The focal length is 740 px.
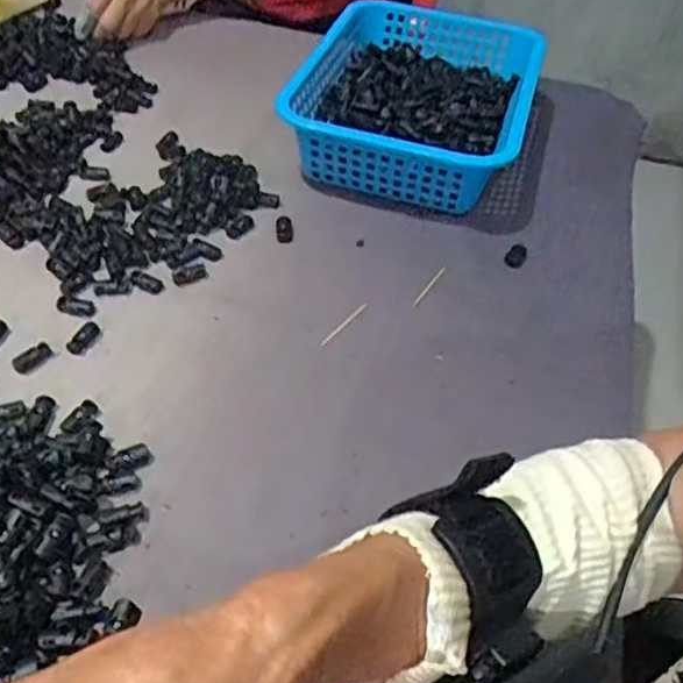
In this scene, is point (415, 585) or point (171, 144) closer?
point (415, 585)

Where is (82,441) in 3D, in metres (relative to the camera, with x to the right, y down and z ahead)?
(-0.165, 0.064, 0.464)

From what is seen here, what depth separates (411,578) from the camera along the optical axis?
0.225 metres

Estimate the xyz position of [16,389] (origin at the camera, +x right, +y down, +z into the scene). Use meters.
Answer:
(-0.226, 0.033, 0.507)

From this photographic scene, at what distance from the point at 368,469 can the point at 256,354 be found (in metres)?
0.126

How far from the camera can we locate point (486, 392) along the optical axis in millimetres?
548

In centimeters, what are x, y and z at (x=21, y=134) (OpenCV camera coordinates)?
(-30.5, -19.7, 69.7)

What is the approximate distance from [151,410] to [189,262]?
0.157 metres

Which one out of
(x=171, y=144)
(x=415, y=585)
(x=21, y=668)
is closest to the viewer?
(x=415, y=585)

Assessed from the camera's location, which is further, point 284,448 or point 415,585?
point 284,448

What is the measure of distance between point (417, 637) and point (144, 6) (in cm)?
85.3

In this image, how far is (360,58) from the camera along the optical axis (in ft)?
2.665

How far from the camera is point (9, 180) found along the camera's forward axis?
0.658m

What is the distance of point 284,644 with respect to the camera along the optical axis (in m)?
0.184

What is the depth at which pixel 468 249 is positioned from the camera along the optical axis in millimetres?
662

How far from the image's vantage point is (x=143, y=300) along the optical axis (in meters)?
0.583

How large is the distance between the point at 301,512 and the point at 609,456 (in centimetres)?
21.1

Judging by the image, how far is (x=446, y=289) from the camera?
62.3cm

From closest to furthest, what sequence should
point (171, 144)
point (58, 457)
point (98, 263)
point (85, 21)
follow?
point (58, 457), point (98, 263), point (171, 144), point (85, 21)

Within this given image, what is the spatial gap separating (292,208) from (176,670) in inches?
21.37

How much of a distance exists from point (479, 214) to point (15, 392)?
1.413 feet

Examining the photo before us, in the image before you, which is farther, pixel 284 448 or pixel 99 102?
pixel 99 102

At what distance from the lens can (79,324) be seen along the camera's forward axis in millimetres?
554
